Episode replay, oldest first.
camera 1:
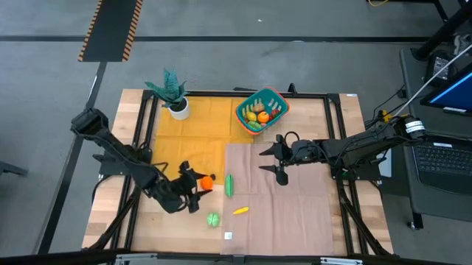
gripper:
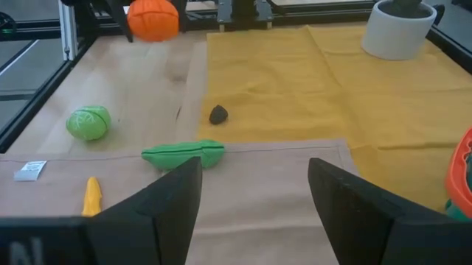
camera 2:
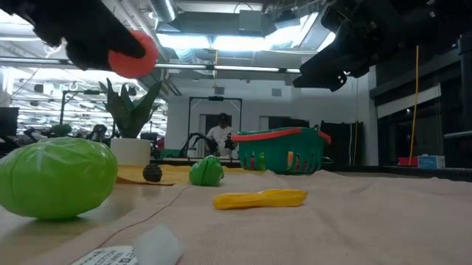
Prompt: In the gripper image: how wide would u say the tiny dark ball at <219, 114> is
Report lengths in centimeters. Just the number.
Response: 2.5

